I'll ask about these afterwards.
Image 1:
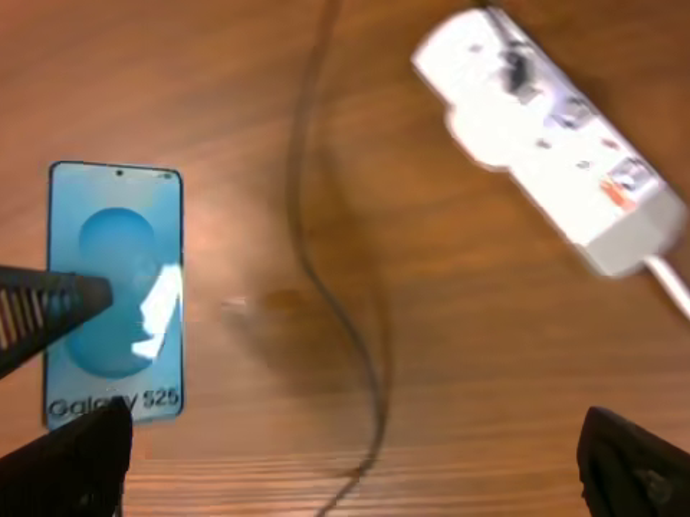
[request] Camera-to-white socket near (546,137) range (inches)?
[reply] Approximately 11.8 inches.
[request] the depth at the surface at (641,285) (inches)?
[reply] Approximately 12.3 inches.
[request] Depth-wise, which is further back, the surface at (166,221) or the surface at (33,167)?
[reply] The surface at (33,167).
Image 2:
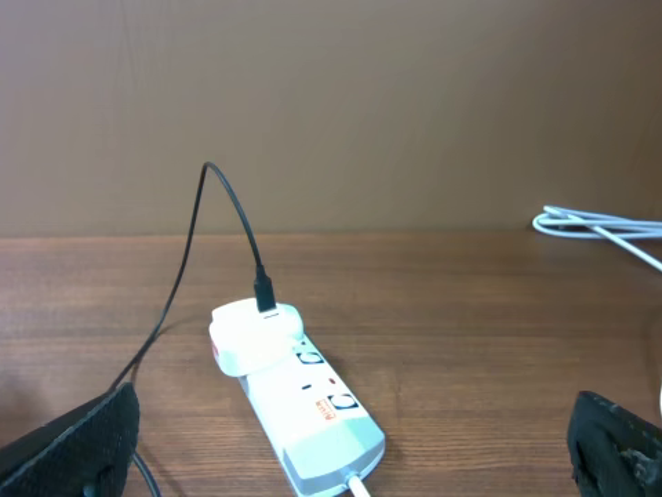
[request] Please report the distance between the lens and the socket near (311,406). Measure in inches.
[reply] Approximately 12.3 inches.
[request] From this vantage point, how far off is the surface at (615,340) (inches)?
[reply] Approximately 16.0 inches.
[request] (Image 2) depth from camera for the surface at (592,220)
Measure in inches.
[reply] Approximately 23.9 inches.
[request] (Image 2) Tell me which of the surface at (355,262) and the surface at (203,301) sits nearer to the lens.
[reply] The surface at (203,301).
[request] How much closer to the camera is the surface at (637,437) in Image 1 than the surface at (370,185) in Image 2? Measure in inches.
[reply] 21.4 inches.
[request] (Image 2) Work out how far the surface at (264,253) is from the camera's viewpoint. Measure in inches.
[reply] Approximately 23.1 inches.
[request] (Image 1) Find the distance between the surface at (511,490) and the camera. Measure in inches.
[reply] Approximately 13.3 inches.
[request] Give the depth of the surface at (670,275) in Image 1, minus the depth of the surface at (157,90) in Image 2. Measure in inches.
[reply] -10.5 inches.
